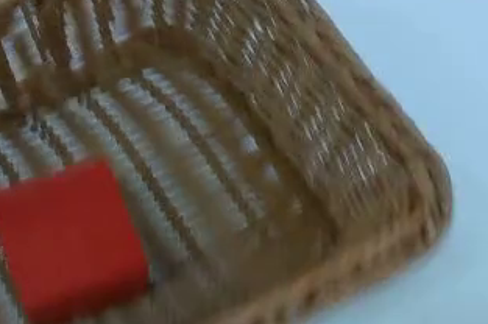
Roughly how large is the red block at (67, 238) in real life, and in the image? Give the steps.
Physical size ~ 8.5 cm
Edge pixels: (46, 177), (94, 312)
Apparent size = sqrt((94 - 46)**2 + (312 - 177)**2) = 143 px
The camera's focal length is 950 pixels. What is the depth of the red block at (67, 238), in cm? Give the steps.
Distance from the camera = focal length * physical size / apparent size = 950 * 8.5 / 143 = 56.5 cm
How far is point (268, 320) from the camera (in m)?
0.418
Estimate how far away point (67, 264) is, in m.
0.538
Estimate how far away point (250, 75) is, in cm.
62.8
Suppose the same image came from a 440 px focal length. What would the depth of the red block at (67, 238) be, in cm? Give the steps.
Distance from the camera = focal length * physical size / apparent size = 440 * 8.5 / 143 = 26.2 cm
